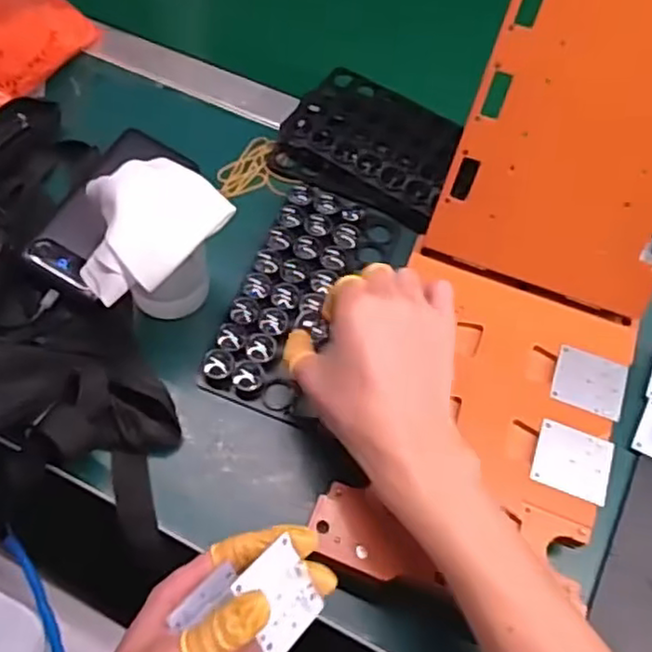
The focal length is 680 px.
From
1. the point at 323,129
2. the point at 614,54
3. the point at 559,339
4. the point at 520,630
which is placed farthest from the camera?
the point at 323,129

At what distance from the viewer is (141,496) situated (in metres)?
0.460

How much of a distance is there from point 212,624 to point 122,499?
0.147 metres

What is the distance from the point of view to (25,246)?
0.505 meters

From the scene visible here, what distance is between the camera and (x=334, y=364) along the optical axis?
40.0 cm

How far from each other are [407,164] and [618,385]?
0.237 m

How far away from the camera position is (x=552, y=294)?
51.2cm

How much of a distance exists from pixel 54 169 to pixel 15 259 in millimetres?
103

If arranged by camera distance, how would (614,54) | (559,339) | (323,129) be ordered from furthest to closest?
(323,129), (559,339), (614,54)

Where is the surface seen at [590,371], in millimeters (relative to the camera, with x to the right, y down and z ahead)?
(182, 31, 488)

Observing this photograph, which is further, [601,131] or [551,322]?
[551,322]

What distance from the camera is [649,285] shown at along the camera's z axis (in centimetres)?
48.9

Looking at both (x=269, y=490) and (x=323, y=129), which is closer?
(x=269, y=490)

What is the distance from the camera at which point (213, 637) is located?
32.4cm

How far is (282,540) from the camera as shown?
362 millimetres

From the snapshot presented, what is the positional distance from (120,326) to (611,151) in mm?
365

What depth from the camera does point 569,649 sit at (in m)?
0.349

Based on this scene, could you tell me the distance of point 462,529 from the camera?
0.365 m

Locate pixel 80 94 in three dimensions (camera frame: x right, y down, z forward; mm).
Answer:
(-227, -214, 611)

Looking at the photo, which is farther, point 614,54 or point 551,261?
point 551,261

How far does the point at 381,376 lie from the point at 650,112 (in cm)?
25.0

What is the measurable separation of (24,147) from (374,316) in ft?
1.181

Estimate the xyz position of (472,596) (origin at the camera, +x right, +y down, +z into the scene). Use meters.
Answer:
(0.074, 0.138, 0.359)
